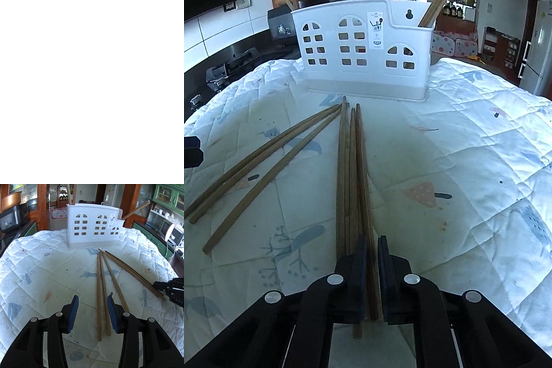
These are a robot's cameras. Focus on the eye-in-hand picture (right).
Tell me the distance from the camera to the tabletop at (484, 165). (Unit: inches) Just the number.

6.9

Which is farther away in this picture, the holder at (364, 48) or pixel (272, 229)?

holder at (364, 48)

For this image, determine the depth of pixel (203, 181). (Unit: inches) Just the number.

7.3

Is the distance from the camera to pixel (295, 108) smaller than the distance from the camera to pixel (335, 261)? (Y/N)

N

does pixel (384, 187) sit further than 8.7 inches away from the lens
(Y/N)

N

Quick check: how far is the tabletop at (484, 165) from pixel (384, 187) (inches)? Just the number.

4.1

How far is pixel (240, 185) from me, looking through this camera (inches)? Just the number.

6.9

